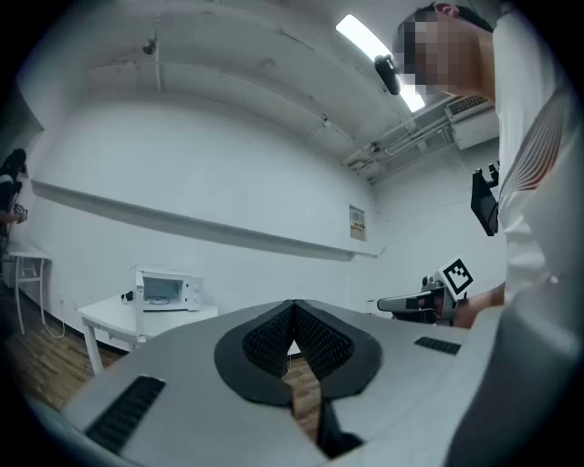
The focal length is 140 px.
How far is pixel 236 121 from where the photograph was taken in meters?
1.371

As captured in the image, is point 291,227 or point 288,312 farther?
point 291,227

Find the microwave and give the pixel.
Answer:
(167,289)

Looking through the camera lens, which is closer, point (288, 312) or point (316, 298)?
point (288, 312)

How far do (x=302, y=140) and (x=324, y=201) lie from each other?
100.9cm

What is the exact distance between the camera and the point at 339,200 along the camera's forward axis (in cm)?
200.9

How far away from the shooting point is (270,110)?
4.899 ft

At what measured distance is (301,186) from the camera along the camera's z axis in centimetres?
166.9

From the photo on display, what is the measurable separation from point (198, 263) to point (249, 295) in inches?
22.90

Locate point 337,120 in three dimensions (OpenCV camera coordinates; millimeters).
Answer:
(638, -1615, 1603)

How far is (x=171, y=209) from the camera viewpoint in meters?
0.931

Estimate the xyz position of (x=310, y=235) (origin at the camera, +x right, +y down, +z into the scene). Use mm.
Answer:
(211, 33, 1597)

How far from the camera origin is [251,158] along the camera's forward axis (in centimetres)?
139.2

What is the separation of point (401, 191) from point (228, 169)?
290.2cm

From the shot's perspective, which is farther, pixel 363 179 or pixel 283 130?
pixel 363 179

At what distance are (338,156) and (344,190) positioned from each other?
692 millimetres

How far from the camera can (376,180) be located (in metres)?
2.607

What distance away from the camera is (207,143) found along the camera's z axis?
3.816 ft
